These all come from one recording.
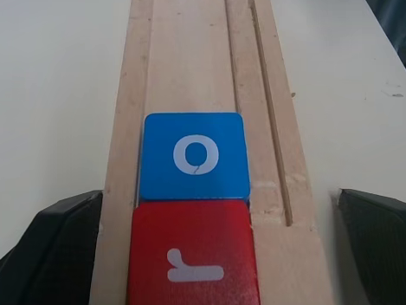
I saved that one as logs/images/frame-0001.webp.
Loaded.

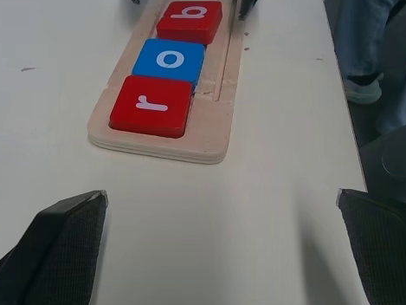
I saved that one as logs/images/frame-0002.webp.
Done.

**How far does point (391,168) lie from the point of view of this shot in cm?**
It's 33.3 centimetres away.

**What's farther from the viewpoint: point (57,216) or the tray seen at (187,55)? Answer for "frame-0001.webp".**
The tray seen at (187,55) is further away.

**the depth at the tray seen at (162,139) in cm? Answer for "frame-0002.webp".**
About 14.7 centimetres.

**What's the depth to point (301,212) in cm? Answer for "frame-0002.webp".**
13.9 centimetres or so.

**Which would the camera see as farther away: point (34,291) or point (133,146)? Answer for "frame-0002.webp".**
That would be point (133,146).

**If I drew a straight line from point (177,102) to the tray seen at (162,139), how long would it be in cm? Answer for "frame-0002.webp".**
I get 1.7 centimetres.

